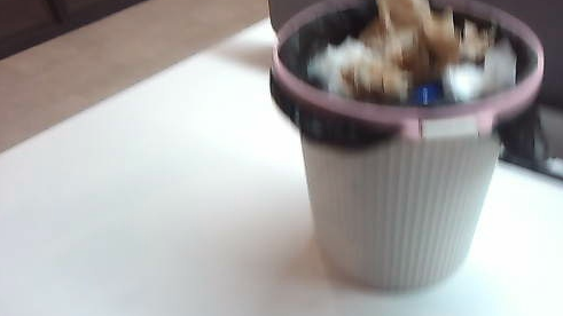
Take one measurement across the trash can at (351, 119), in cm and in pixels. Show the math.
True size ≈ 21.1 cm
Edges: (271, 93), (493, 167)
Size in pixels = sqrt((493 - 271)^2 + (167 - 93)^2) = 234 px
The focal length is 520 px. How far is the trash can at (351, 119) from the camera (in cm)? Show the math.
Distance = focal length * true size / size in pixels = 520 * 21.1 / 234 = 46.9 cm
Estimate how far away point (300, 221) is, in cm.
67.5
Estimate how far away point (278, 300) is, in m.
0.578
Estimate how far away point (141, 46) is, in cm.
288.9
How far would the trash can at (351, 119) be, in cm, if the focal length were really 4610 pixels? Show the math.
Distance = focal length * true size / size in pixels = 4610 * 21.1 / 234 = 415.7 cm
